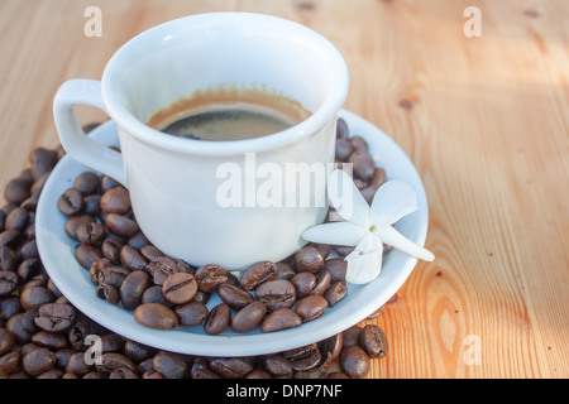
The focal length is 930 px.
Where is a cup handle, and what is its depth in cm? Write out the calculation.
Location: (77, 134)
Endpoints: (65, 82), (125, 186)
Span in pixels = √((125 - 65)² + (186 - 82)²) = 120 px
Actual span ≈ 3.7 cm
Distance = focal length × actual span / span in pixels = 930 × 3.7 / 120 = 28.7 cm
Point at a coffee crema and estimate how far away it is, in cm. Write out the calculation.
Location: (228, 115)
Endpoints: (148, 120), (307, 111)
Span in pixels = √((307 - 148)² + (120 - 111)²) = 159 px
Actual span ≈ 5.4 cm
Distance = focal length × actual span / span in pixels = 930 × 5.4 / 159 = 31.6 cm
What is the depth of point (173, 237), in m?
0.279
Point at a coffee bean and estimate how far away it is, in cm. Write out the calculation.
Location: (156, 316)
Endpoints: (134, 311), (177, 321)
Span in pixels = √((177 - 134)² + (321 - 311)²) = 44 px
Actual span ≈ 1.3 cm
Distance = focal length × actual span / span in pixels = 930 × 1.3 / 44 = 27.5 cm
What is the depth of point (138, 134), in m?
0.253
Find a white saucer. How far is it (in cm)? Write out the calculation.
Location: (225, 341)
Endpoints: (51, 273), (422, 243)
Span in pixels = √((422 - 51)² + (273 - 243)²) = 372 px
Actual span ≈ 11.1 cm
Distance = focal length × actual span / span in pixels = 930 × 11.1 / 372 = 27.8 cm
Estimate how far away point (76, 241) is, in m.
0.296
